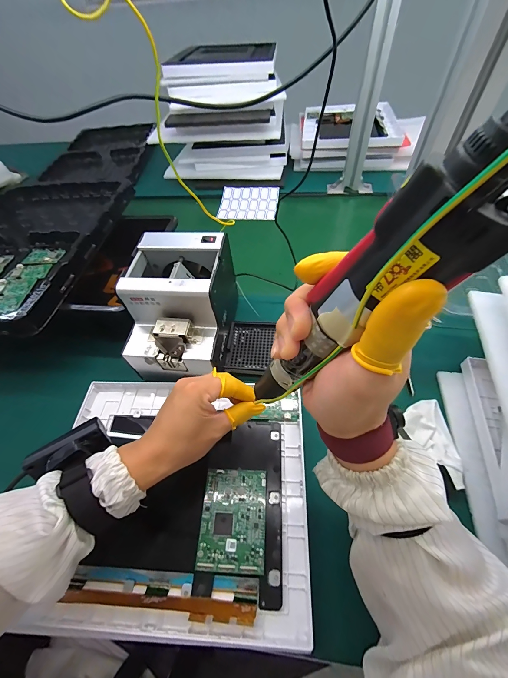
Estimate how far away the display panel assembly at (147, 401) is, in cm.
33.3
